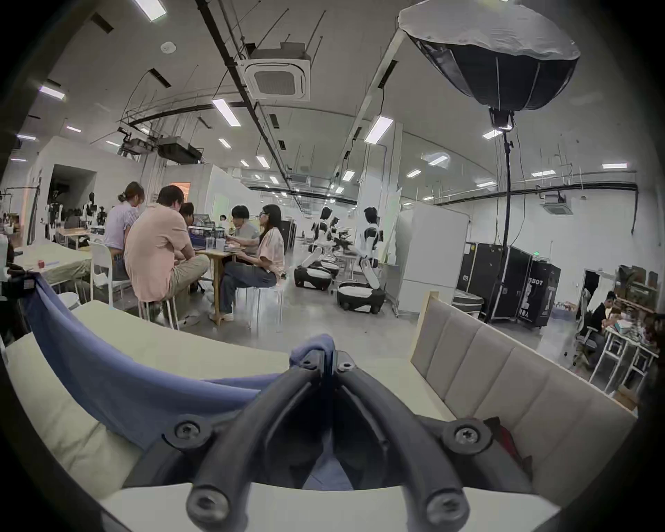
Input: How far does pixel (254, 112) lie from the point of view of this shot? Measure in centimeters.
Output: Somewhere near 321.4 cm.
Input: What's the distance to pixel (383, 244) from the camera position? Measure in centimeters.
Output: Roughly 337.9 cm.
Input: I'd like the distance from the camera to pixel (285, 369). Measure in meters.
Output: I'd estimate 0.712 m.
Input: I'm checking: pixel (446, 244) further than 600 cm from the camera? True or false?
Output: false
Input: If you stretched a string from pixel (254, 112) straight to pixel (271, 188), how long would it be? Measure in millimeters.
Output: About 4067 mm.
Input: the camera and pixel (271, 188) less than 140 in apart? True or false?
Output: false
